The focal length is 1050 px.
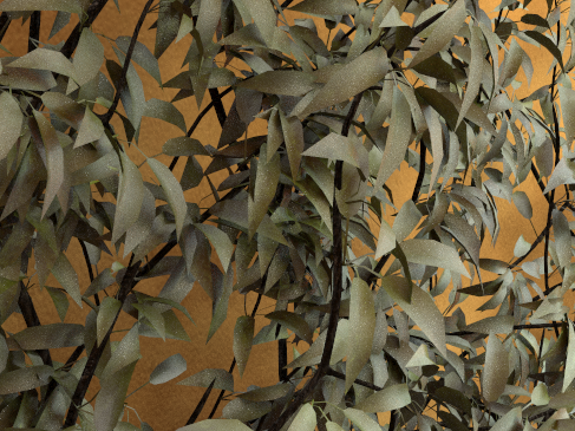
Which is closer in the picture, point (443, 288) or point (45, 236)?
point (45, 236)

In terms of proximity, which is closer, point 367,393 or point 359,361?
point 359,361

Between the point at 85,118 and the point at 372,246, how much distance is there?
0.40 meters

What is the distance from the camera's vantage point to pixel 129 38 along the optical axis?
3.15 ft

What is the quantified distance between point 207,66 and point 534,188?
1036 millimetres

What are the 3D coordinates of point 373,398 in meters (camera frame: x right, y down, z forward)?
(0.07, 0.15, 0.84)

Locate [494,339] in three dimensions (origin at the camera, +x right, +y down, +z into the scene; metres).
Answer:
(0.20, 0.12, 1.00)

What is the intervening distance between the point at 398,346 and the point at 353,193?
32 centimetres

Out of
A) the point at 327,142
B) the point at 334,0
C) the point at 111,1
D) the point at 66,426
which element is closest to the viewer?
the point at 327,142

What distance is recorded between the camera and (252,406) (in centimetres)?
106

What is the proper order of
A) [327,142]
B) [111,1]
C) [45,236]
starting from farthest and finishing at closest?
[111,1] → [45,236] → [327,142]

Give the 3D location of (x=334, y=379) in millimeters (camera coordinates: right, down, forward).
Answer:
(50, 175, 1106)

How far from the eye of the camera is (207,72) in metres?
1.03

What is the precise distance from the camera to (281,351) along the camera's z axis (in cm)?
134

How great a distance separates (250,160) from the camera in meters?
0.98

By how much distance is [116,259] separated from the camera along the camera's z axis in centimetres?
127

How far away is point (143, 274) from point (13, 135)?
1.03 feet

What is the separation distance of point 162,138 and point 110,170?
0.41 metres

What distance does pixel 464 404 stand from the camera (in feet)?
2.85

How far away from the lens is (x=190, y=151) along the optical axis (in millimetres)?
1002

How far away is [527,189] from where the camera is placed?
6.24 feet

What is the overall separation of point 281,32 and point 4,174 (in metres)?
0.35
